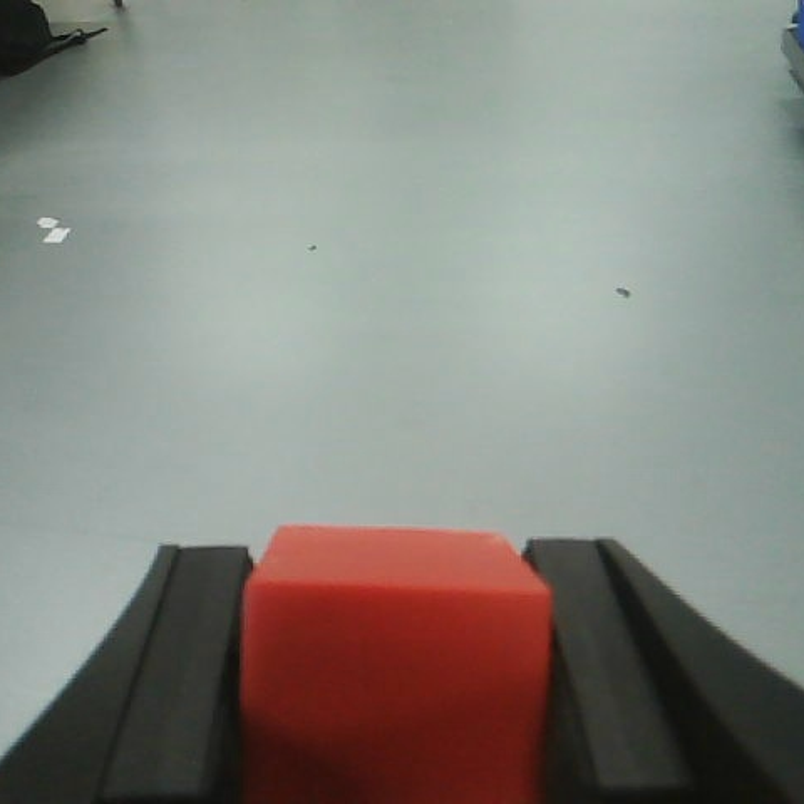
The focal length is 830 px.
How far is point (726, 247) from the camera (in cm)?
200.7
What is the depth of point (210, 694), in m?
0.084
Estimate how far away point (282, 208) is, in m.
2.272
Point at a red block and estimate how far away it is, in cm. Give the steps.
Location: (394, 660)
Opposite edges: (242, 664), (548, 664)
Size in pixels = 548 - 242 = 306 px
Actual size ≈ 3.1 cm
Distance = focal length · actual size / size in pixels = 830 · 3.1 / 306 = 8.4 cm
